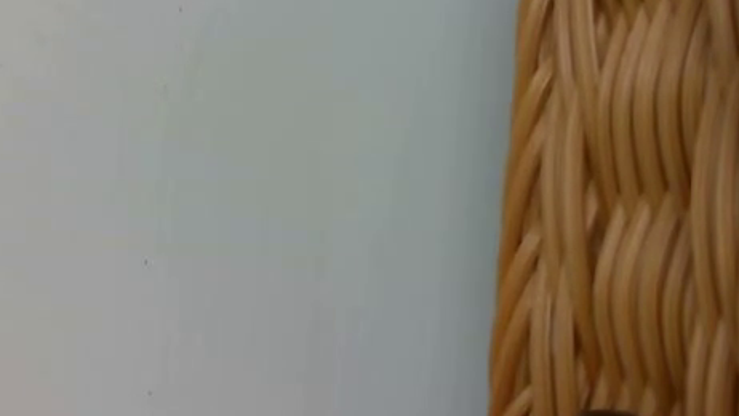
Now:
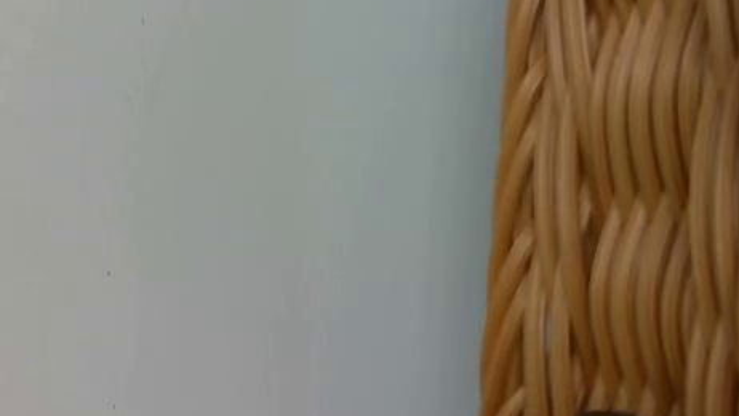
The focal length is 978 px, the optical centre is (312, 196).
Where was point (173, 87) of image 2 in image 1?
[209, 74]
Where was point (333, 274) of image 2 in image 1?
[366, 262]
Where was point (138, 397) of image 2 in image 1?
[172, 382]
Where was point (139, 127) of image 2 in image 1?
[176, 113]
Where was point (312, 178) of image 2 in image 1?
[346, 166]
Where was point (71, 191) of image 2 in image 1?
[108, 176]
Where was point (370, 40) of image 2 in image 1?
[405, 29]
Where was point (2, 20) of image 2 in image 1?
[42, 6]
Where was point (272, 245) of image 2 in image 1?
[306, 233]
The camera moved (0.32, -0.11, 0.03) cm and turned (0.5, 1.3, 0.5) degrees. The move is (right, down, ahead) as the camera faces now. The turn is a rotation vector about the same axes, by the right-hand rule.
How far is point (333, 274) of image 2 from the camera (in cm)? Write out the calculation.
Match in image 1: (366, 262)
Lens distortion: small
With the camera's turn undone = (366, 262) rotated by (-0.5, -1.3, -0.5) degrees = (344, 270)
Disparity in x = 344 - 333 = 11 px
Pixels from centre = 344 - 312 = 32 px
Depth = (focal length * move right - pixels from centre * move ahead) / disparity = (978 * 0.32 - 32 * 0.03) / 11 = (312.96 - 0.96) / 11 = 312 / 11 = 28.4 cm
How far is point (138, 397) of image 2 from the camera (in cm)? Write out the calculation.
Match in image 1: (172, 382)
Lens distortion: small
With the camera's turn undone = (172, 382) rotated by (-0.5, -1.3, -0.5) degrees = (151, 393)
Disparity in x = 151 - 138 = 13 px
Pixels from centre = 151 - 312 = -161 px
Depth = (focal length * move right - pixels from centre * move ahead) / disparity = (978 * 0.32 - (-161) * 0.03) / 13 = (312.96 - (-4.83)) / 13 = 317.79 / 13 = 24.4 cm
